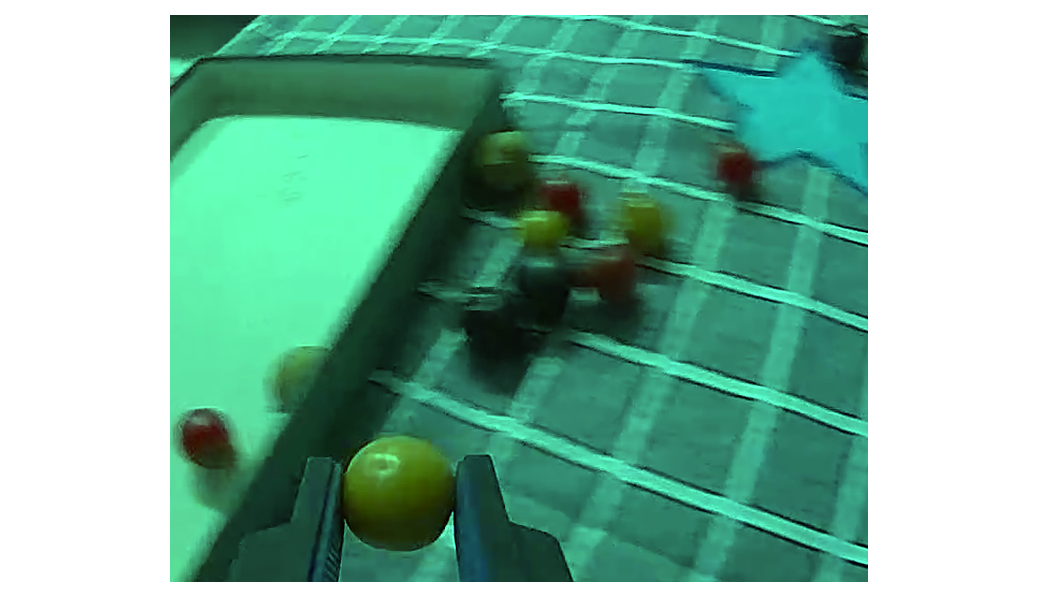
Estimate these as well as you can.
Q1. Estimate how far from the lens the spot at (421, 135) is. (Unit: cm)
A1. About 32.1 cm.

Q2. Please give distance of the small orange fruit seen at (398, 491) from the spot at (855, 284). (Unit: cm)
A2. About 20.4 cm.

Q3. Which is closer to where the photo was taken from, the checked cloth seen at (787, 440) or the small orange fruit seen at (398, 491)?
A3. The small orange fruit.

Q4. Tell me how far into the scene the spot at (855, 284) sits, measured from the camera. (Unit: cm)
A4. About 23.7 cm.

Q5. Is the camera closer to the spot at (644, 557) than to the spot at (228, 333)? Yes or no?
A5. Yes.

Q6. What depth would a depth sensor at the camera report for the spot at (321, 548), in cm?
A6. About 9.4 cm.

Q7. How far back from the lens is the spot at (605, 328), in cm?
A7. About 24.2 cm.

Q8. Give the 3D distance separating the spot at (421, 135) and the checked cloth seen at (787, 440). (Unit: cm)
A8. About 22.1 cm.

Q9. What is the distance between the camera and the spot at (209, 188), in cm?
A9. About 32.6 cm.

